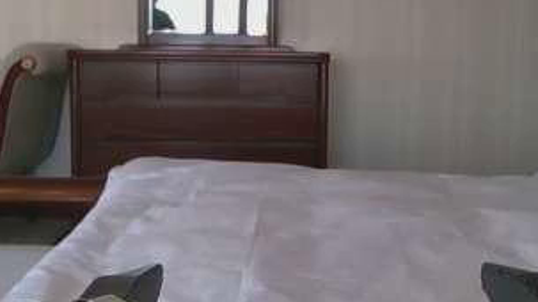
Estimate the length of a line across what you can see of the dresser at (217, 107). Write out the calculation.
Actual span ≈ 113.6 cm
Edge pixels: (71, 112), (328, 105)
Span in pixels = √((328 − 71)² + (112 − 105)²) = 257 px
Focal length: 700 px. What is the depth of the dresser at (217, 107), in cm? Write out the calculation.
Distance = focal length × actual span ÷ span in pixels = 700 × 113.6 ÷ 257 = 309.4 cm
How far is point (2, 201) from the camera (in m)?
1.63
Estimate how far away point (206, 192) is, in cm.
131.0
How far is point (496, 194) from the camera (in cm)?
138.9
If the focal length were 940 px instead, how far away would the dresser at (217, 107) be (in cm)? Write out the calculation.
Distance = focal length × actual span ÷ span in pixels = 940 × 113.6 ÷ 257 = 415.5 cm
